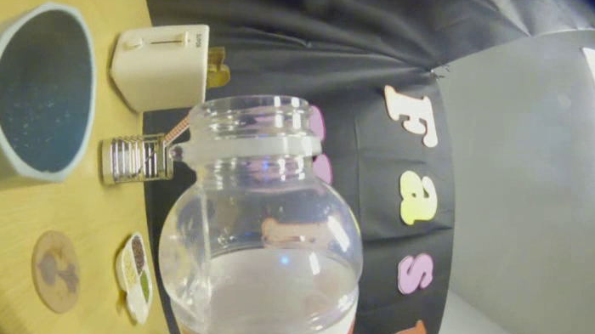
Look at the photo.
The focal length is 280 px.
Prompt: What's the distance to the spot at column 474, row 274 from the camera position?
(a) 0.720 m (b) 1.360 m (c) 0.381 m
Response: b

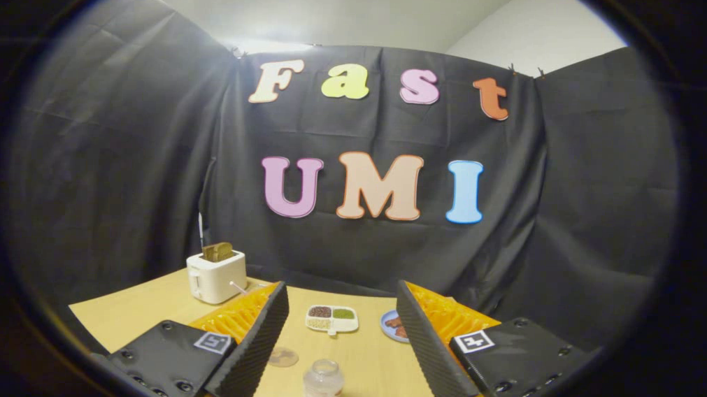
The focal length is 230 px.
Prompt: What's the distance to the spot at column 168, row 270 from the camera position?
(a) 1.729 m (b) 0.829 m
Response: b

